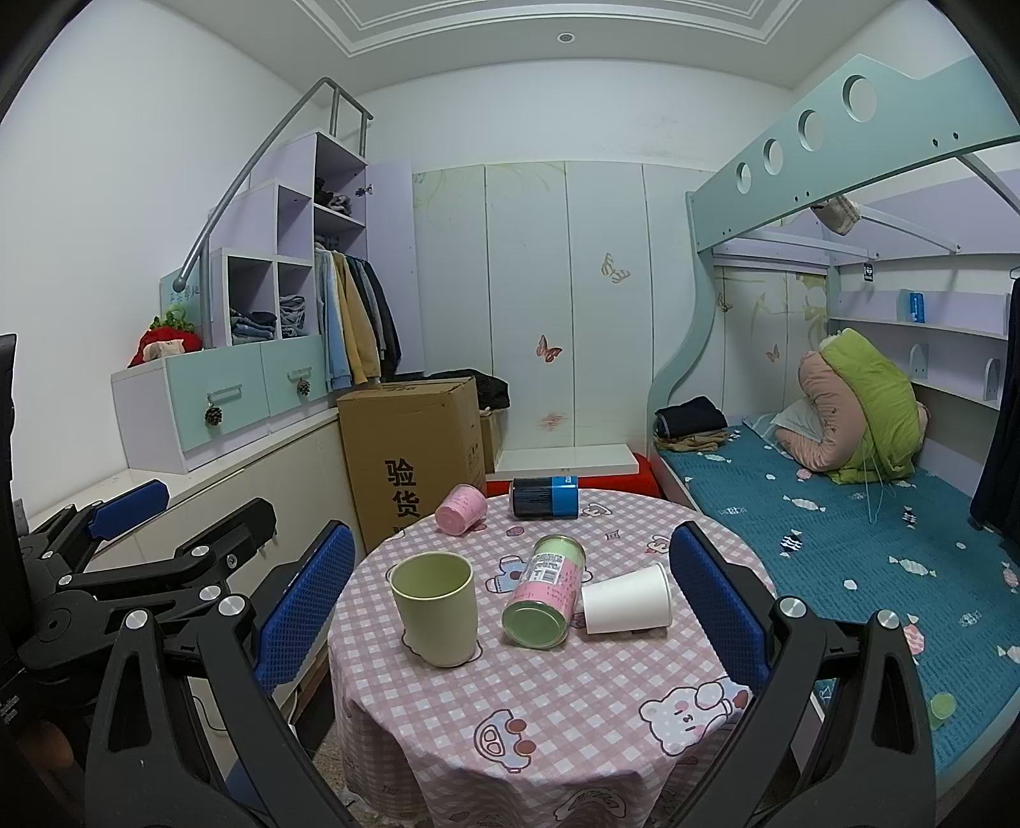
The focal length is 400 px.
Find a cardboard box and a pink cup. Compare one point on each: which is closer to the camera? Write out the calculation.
Cardboard box: at (490, 418), depth ≈ 173.3 cm
Pink cup: at (465, 504), depth ≈ 61.3 cm
Compare the depths: 61.3 < 173.3
Closer to the camera: pink cup
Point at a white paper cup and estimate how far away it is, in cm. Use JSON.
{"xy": [635, 599], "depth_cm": 34.8}
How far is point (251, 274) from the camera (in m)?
1.098
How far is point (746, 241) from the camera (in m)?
1.613
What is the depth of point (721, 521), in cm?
105.2
